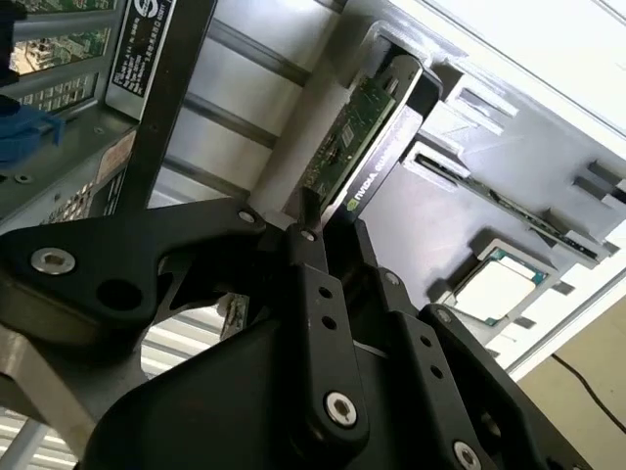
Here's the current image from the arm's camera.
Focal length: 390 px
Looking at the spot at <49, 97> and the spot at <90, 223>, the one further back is the spot at <49, 97>.
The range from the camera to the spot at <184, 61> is one hundred eighty-five millimetres.
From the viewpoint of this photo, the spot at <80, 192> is one hundred sixty millimetres away.
